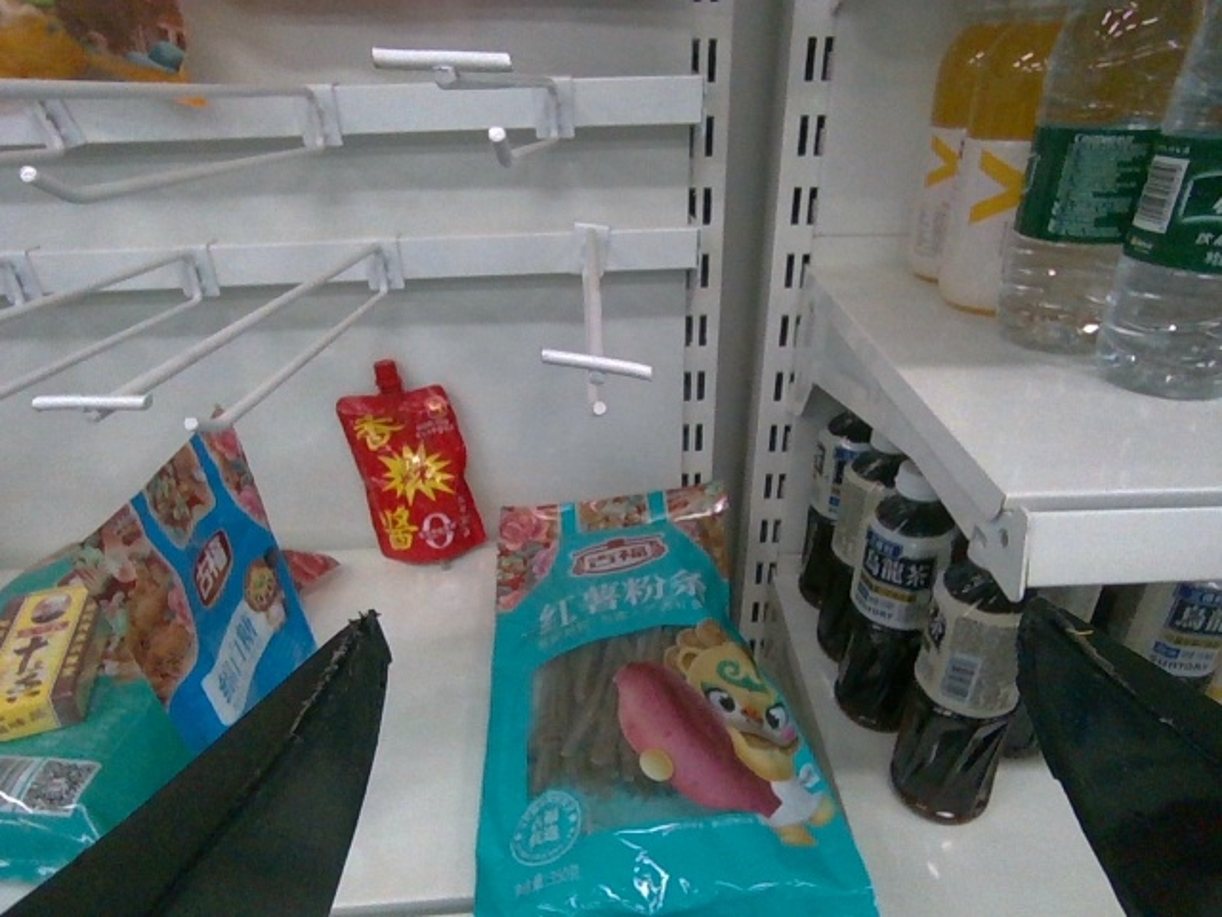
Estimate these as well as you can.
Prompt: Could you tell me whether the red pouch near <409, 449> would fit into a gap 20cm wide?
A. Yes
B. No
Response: A

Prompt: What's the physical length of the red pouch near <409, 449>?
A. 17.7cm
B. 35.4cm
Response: A

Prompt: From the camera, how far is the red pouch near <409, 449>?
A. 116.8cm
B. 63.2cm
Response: B

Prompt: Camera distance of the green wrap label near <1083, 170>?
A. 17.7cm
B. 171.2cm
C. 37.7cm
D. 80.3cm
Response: C

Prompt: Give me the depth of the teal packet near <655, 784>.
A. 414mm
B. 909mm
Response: A

